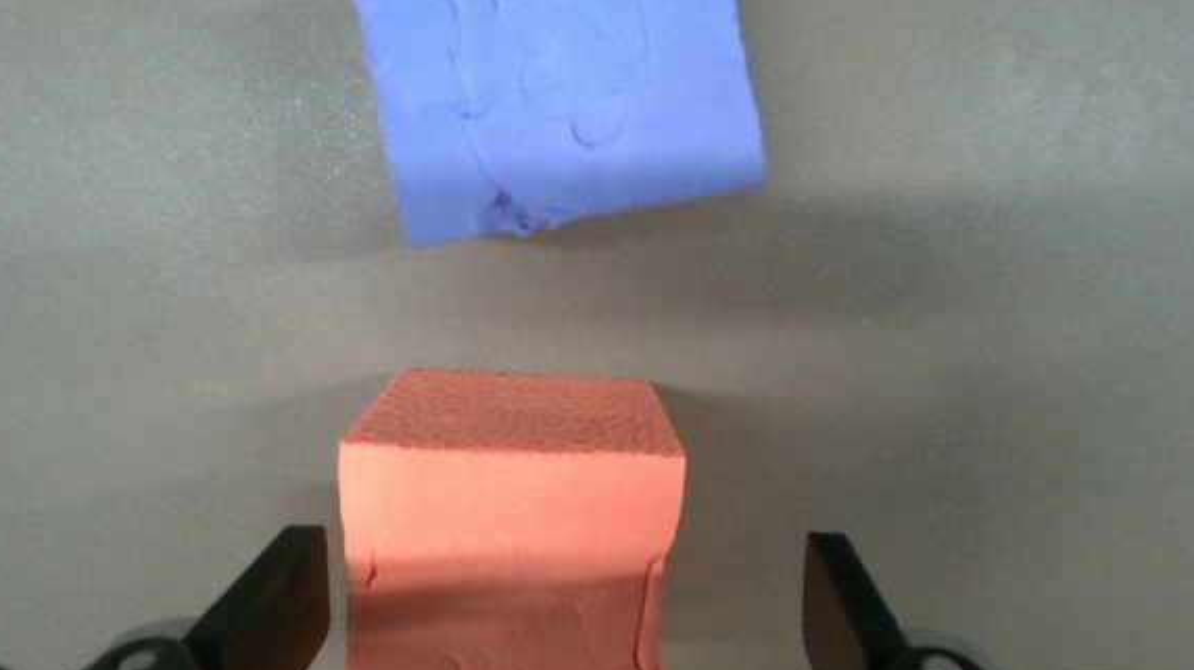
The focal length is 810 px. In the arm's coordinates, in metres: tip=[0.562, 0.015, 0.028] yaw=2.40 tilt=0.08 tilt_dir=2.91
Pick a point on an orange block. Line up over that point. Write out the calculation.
Orange block: at (512, 501)
Spot straight below the gripper: (567, 577)
Offset right in the picture ≈ -0.009 m
Offset up in the picture ≈ 0.024 m
Picture right, in the arm's axes = (cos(yaw), sin(yaw)) = (cos(2.40), sin(2.40)) = (-0.737, 0.675)
Picture up, in the arm's axes = (-sin(yaw), cos(yaw)) = (-0.675, -0.737)
Move = offset right · picture right + offset up · picture up = -0.009 · (-0.737, 0.675) + 0.024 · (-0.675, -0.737) = (-0.010, -0.024) m
Goal = tip + move = (0.562, 0.015) + (-0.010, -0.024) = (0.552, -0.009) m
Distance to move = √((-0.010)² + (-0.024)²) = 0.026 m
Lined up to begin with (within 0.02 m)? 0.026 ≥ 0.02, so no
